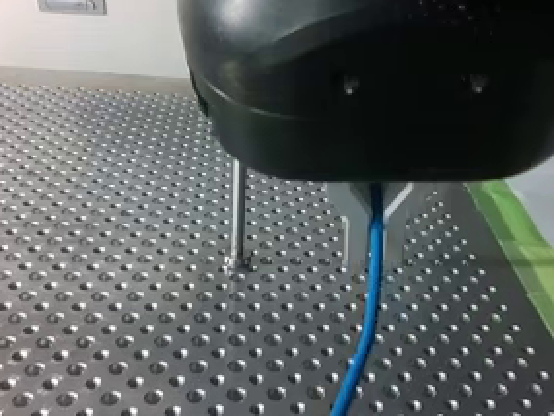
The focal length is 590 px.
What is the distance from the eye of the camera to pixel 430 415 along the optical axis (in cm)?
28.9

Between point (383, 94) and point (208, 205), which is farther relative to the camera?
point (208, 205)

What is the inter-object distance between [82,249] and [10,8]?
89.6 cm

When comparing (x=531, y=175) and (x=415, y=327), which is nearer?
(x=415, y=327)

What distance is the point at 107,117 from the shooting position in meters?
0.609

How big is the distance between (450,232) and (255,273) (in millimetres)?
164

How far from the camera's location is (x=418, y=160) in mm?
90

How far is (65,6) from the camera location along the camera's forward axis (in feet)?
3.715

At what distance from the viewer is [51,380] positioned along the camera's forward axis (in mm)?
301

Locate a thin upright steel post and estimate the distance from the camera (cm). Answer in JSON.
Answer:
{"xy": [240, 214], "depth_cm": 38.1}

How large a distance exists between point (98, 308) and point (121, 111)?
32.2 centimetres

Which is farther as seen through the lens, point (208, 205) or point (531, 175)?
point (531, 175)

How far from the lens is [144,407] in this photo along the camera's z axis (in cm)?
28.8

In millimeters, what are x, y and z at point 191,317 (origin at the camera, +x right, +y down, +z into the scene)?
(-49, 64, 346)

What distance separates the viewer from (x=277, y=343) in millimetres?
335

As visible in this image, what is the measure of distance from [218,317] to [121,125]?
30.9 cm

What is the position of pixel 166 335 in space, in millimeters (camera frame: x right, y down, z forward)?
(-61, 71, 333)

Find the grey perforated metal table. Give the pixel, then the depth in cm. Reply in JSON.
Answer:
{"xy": [55, 273], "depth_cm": 37.7}

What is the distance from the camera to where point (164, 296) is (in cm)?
36.5
